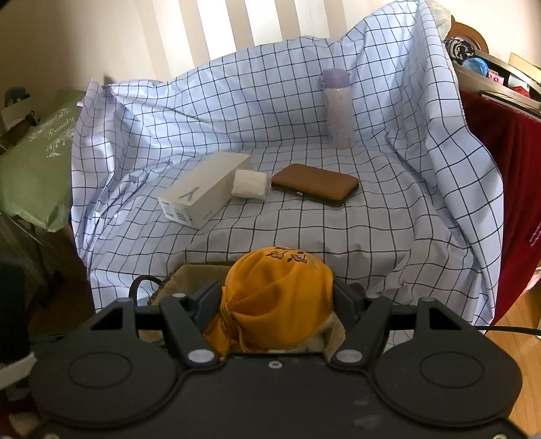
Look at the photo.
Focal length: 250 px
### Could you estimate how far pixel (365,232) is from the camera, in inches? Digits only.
13.6

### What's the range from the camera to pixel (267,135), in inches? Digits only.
25.4

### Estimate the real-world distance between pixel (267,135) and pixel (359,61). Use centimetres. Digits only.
31.1

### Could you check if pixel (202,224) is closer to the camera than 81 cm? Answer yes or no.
yes

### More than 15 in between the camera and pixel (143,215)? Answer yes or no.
yes

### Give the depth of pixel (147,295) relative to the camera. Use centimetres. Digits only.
38.1

